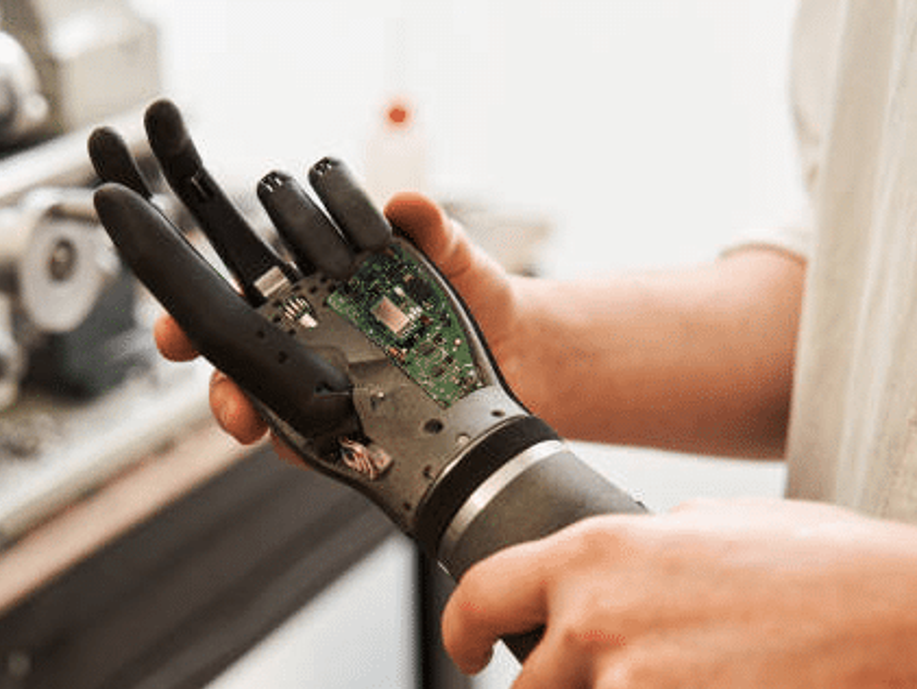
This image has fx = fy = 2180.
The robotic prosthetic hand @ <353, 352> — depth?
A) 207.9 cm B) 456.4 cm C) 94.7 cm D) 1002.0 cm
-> C) 94.7 cm
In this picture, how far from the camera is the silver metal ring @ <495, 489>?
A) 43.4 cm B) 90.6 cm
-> B) 90.6 cm
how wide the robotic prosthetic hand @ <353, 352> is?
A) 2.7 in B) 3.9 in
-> B) 3.9 in
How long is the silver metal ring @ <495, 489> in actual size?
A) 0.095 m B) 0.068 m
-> B) 0.068 m
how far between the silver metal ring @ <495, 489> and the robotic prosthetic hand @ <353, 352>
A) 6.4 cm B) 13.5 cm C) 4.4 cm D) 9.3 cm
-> D) 9.3 cm
